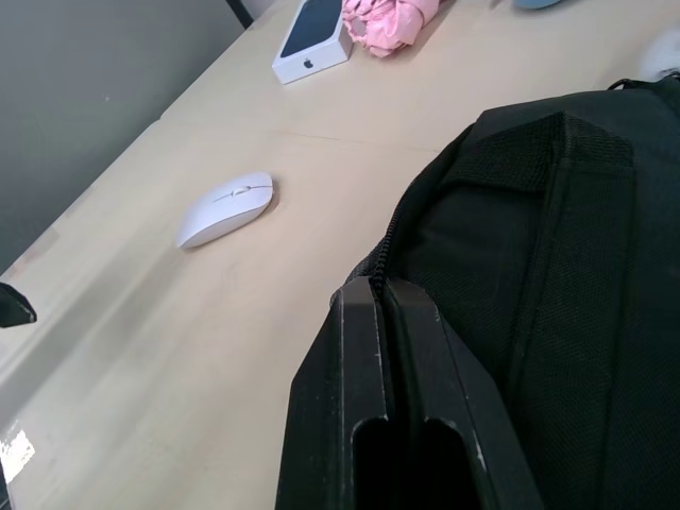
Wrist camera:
From the camera, the point at (x=369, y=83) is more distant than the strap handle near (x=568, y=256) by 31.7 cm.
From the camera, the point at (x=330, y=61) is more distant than the point at (x=269, y=198) by 12.1 cm.
From the camera, the point at (x=104, y=265) is more distant than the point at (x=494, y=273) by 35.7 cm.
Relative to the camera, the point at (x=84, y=452) sits at a depth of 29.7 cm.
In this image, the depth of the point at (x=194, y=326) is roughly 32.2 cm.
The actual distance between the strap handle near (x=568, y=256) and the point at (x=330, y=61) is close to 45.3 cm.
